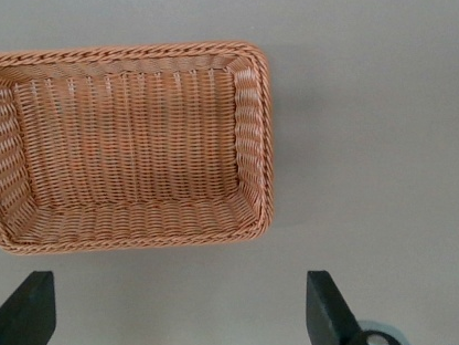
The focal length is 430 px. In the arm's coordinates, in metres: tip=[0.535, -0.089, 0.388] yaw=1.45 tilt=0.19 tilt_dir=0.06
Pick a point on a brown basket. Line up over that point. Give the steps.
Brown basket: pixel (137, 146)
Going straight down, the gripper lands at: (189, 86)
Gap right in the image ≈ -0.070 m
Gap up in the image ≈ -0.076 m
Image right, in the arm's axes = (cos(yaw), sin(yaw)) = (cos(1.45), sin(1.45)) = (0.121, 0.993)
Image up, in the arm's axes = (-sin(yaw), cos(yaw)) = (-0.993, 0.121)
Move = gap right * image right + gap up * image up = -0.070 * (0.121, 0.993) + (-0.076) * (-0.993, 0.121) = (0.067, -0.079) m
Target = tip + move = (0.535, -0.089) + (0.067, -0.079) = (0.602, -0.168) m
Length of the move = sqrt(0.067^2 + (-0.079)^2) = 0.104 m
Lined up to begin with (within 0.02 m)? 0.104 >= 0.02, so no
